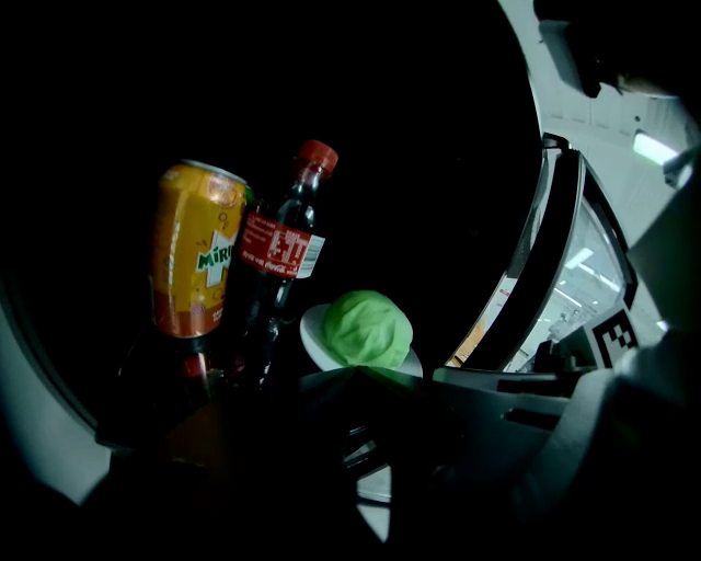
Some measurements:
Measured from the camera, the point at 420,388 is 61 mm away.
